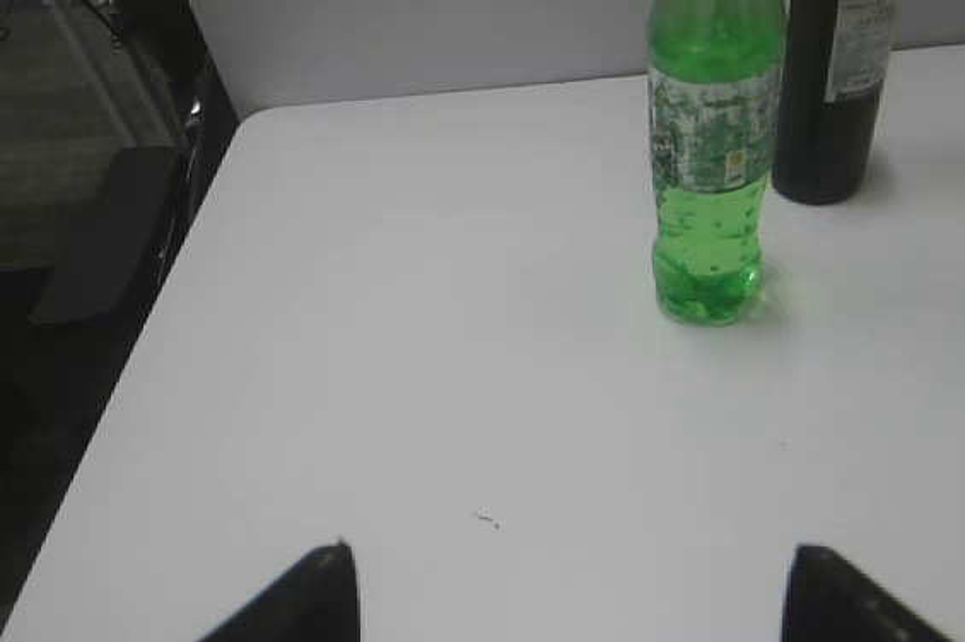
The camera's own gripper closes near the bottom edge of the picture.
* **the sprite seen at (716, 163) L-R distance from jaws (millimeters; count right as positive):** 72
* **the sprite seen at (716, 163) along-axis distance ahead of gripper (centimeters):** 29.6
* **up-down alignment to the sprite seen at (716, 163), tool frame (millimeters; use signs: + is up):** 33
